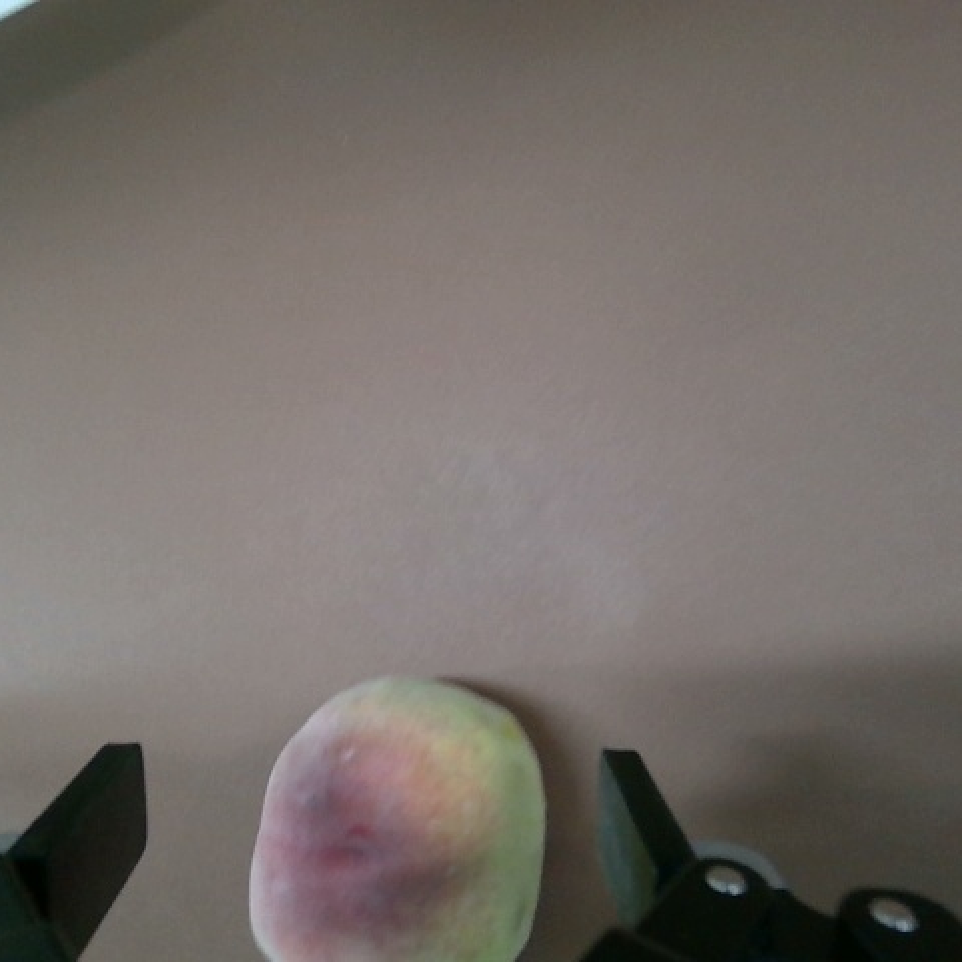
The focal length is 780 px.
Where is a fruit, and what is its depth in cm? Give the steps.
Position in the image: (399, 842)
Edge pixels: (261, 819), (544, 819)
Apparent size = 544 - 261 = 283 px
Actual size ≈ 6.6 cm
Distance = focal length · actual size / apparent size = 780 · 6.6 / 283 = 18.2 cm
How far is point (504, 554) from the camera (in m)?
0.232
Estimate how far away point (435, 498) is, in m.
0.242
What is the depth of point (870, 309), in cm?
20.5
